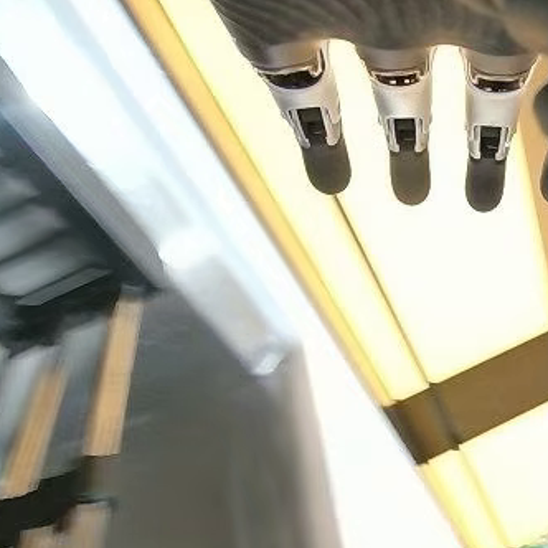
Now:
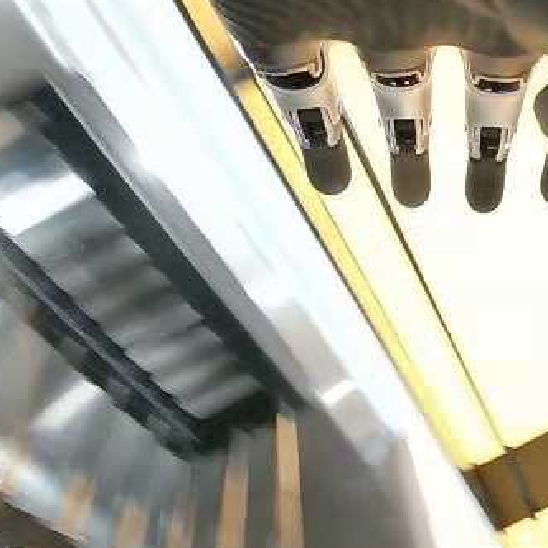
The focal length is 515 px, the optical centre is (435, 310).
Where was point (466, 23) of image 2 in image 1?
on the gripper
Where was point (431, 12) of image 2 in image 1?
on the gripper
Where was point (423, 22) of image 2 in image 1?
on the gripper
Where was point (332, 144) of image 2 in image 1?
on the gripper
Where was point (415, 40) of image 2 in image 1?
on the gripper
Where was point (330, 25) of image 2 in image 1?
on the gripper
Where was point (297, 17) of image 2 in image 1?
on the gripper
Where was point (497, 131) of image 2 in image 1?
on the gripper
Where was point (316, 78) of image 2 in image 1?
on the gripper
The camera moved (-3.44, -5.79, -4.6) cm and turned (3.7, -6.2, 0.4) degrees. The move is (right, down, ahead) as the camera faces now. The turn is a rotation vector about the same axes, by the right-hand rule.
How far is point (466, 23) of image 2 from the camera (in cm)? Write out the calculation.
Same point in image 1: it moves with the camera, so can't triangulate
Estimated depth: about 7.9 cm
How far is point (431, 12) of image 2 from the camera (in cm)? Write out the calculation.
Same point in image 1: it moves with the camera, so can't triangulate
Estimated depth: about 7.6 cm
